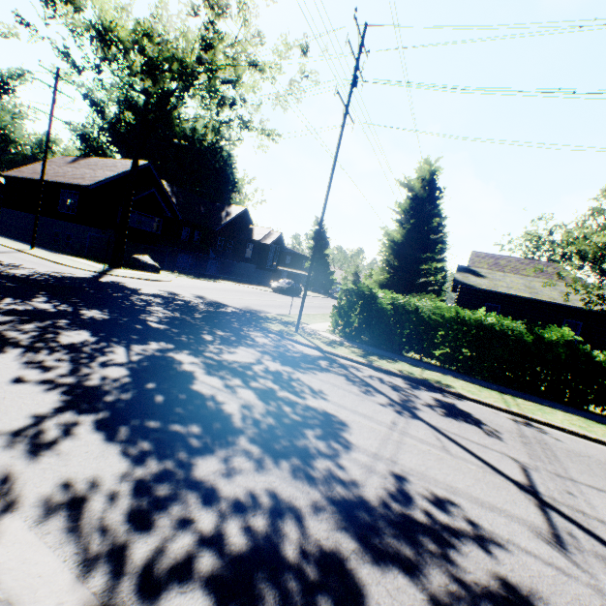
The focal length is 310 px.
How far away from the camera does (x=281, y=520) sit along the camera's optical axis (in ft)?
9.76

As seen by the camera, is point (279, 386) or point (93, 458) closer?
point (93, 458)

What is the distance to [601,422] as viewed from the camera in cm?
924

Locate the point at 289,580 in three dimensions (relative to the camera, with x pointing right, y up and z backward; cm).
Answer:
(-10, -216, -241)

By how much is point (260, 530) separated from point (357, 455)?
6.67 ft

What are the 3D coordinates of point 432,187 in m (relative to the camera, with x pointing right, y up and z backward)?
(7.67, 6.87, -18.50)

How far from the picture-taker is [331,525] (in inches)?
120

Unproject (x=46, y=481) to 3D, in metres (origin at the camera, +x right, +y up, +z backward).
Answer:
(-2.33, -1.63, -2.80)

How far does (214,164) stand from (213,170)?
6.98 feet

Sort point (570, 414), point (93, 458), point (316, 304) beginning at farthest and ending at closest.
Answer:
point (316, 304)
point (570, 414)
point (93, 458)

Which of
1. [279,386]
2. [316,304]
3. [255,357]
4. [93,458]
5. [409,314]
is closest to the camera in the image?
[93,458]

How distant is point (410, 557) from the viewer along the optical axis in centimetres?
289

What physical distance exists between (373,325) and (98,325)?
32.6 ft

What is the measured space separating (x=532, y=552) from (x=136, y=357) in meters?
6.74

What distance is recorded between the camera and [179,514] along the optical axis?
278cm

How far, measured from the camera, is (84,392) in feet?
14.8

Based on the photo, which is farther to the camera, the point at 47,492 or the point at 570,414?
the point at 570,414

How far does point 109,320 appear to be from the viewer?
333 inches

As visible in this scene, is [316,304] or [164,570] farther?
[316,304]

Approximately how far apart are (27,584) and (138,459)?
54.3 inches

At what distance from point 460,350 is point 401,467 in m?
8.75

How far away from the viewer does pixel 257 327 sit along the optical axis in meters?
12.1

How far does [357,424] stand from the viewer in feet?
18.0
